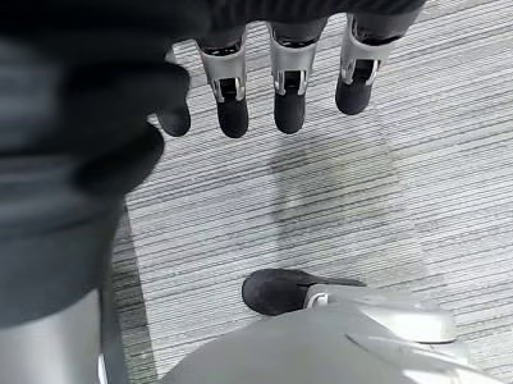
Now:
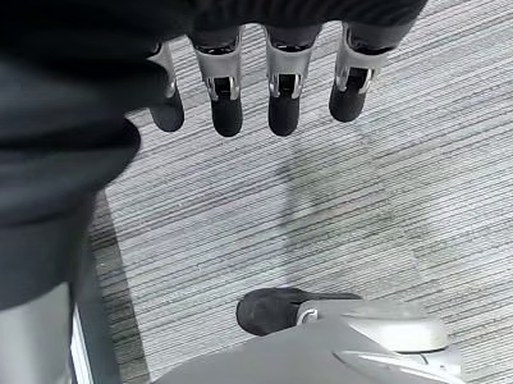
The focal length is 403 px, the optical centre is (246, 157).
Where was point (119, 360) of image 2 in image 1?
[122, 326]
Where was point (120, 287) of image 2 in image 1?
[128, 255]
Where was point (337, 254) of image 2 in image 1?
[345, 241]
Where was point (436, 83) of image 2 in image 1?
[460, 80]
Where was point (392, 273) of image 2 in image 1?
[398, 264]
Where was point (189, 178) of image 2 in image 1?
[204, 153]
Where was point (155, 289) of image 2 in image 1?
[162, 261]
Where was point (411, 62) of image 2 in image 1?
[438, 56]
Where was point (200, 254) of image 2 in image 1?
[209, 229]
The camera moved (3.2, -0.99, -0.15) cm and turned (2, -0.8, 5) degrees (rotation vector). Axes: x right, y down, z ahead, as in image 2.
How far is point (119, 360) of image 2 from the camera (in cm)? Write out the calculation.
Match in image 1: (122, 326)
Lens distortion: small
Without the rotation = (122, 326) rotated by (-2, 0.8, -5) degrees = (142, 352)
Disparity in x = 142 − 119 = 23 px
Pixels from centre = 142 − 246 = -104 px
Depth = (focal length × move right − pixels from centre × move ahead) ÷ disparity = (403 × 3.2 − (-104) × (-0.15)) ÷ 23 = (1289.6 − 15.6) ÷ 23 = 1274 ÷ 23 = 55.4 cm
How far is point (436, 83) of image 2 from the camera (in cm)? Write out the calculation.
Match in image 1: (460, 80)
Lens distortion: small
Without the rotation = (460, 80) rotated by (-2, 0.8, -5) degrees = (459, 75)
Disparity in x = 459 − 436 = 23 px
Pixels from centre = 459 − 246 = 213 px
Depth = (focal length × move right − pixels from centre × move ahead) ÷ disparity = (403 × 3.2 − 213 × (-0.15)) ÷ 23 = (1289.6 − (-31.95)) ÷ 23 = 1321.55 ÷ 23 = 57.5 cm
